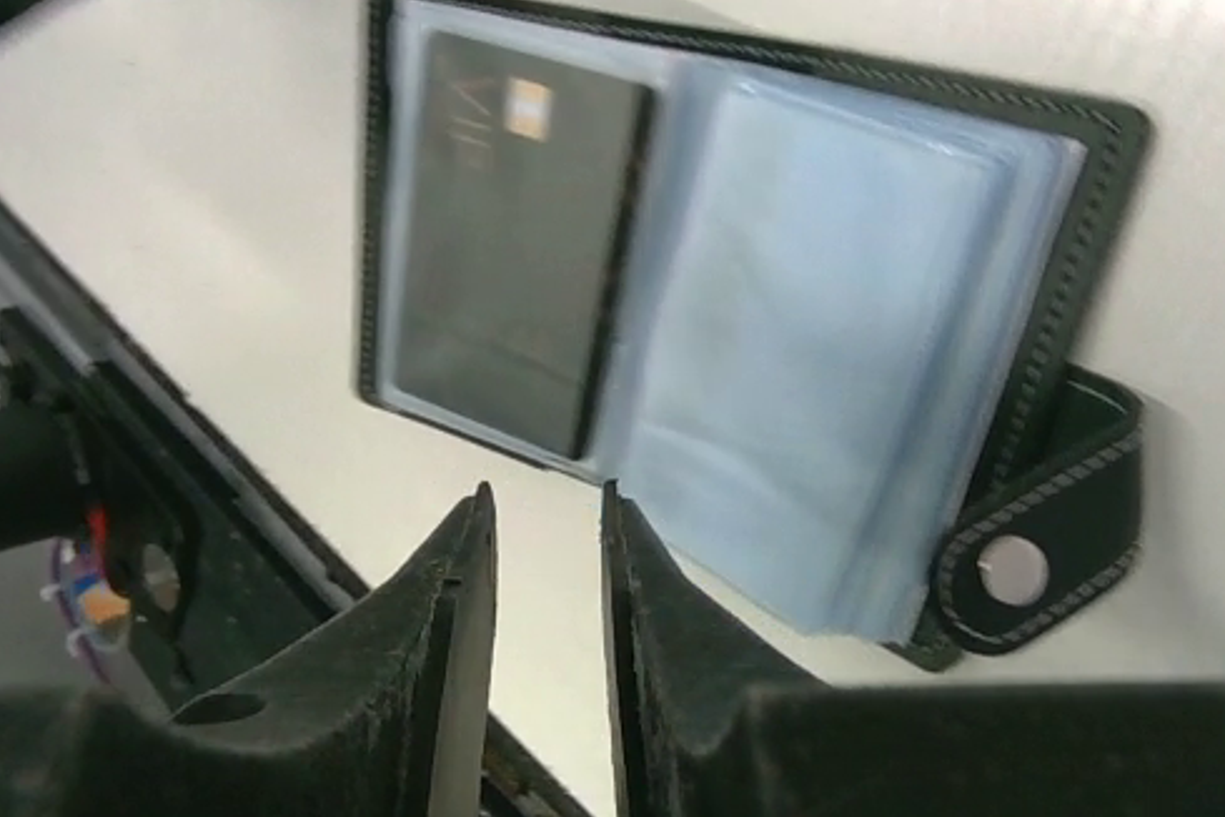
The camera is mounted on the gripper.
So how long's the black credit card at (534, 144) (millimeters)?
Approximately 83 mm.
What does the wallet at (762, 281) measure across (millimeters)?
Looks like 105 mm.
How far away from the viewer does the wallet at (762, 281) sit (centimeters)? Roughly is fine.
Close to 18 cm.
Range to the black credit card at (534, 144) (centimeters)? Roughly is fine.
Depth: 20 cm.
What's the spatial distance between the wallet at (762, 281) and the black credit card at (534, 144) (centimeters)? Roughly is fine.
They're about 6 cm apart.
